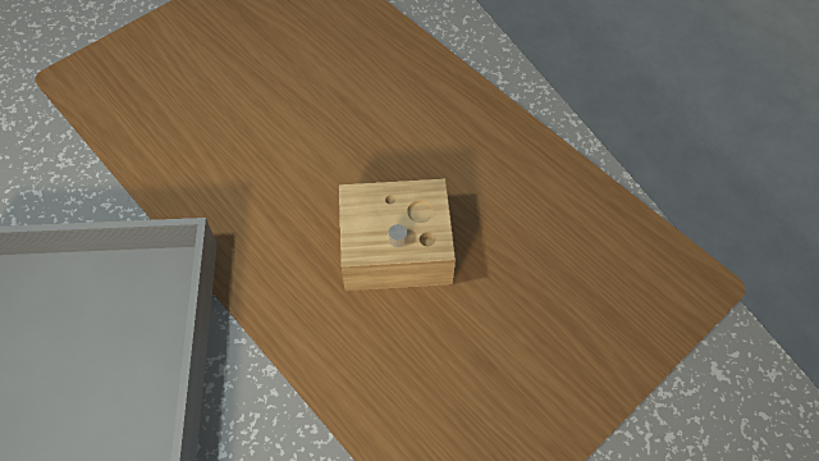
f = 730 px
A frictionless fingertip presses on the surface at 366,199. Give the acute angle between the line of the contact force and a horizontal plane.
90 deg
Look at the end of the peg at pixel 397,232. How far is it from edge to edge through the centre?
1.4 cm
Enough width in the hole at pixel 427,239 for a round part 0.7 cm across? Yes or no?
yes
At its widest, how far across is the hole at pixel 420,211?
2.2 cm
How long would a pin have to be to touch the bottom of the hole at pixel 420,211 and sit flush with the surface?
0.4 cm
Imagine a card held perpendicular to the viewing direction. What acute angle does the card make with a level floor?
31 deg
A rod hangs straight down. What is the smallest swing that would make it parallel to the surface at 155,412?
90 deg
